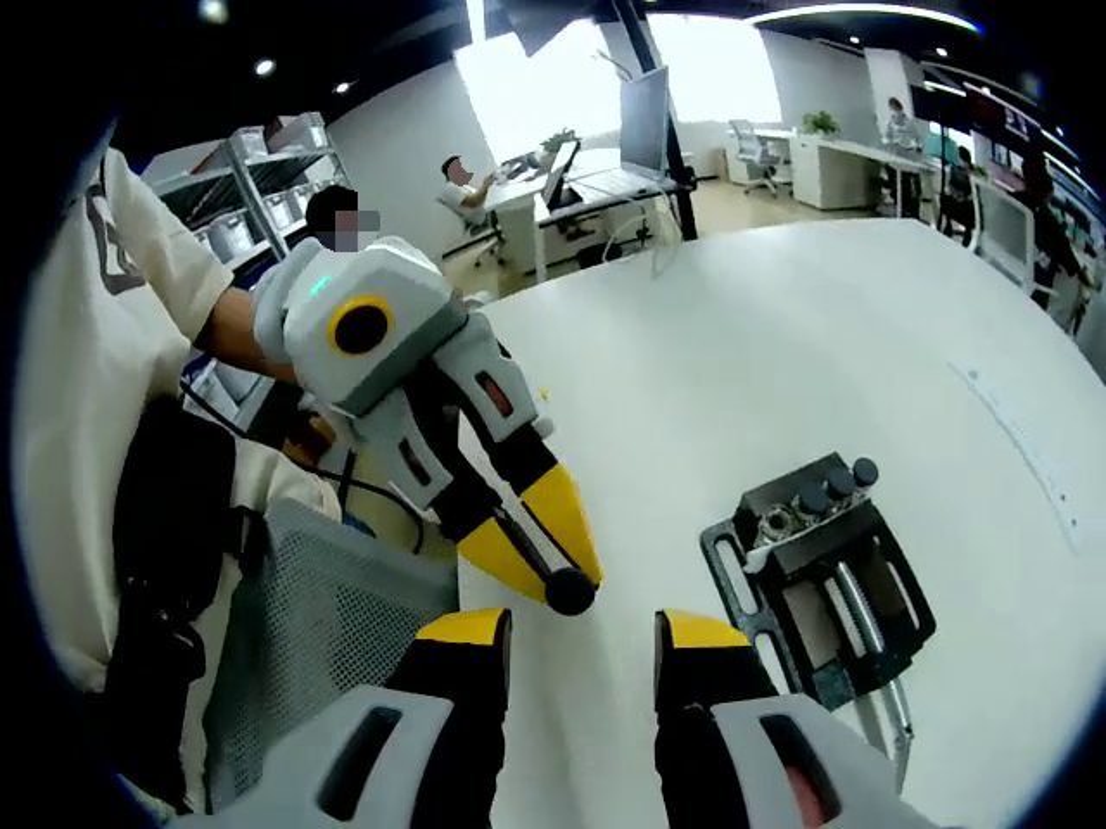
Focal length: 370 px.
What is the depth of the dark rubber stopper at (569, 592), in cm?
12.8
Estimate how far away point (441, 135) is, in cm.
280.2
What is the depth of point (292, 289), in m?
0.112
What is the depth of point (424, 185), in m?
3.227
